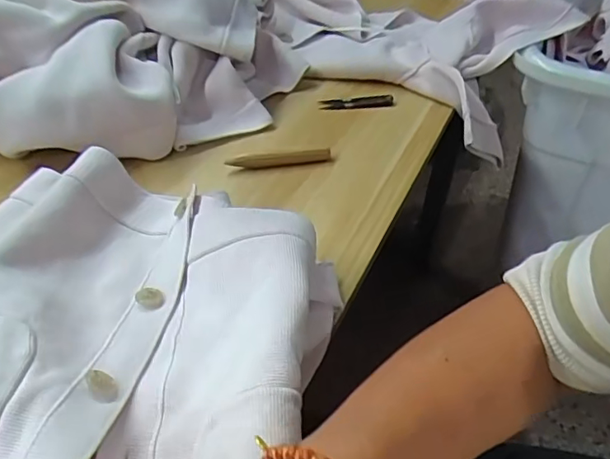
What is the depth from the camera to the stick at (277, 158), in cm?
61.9
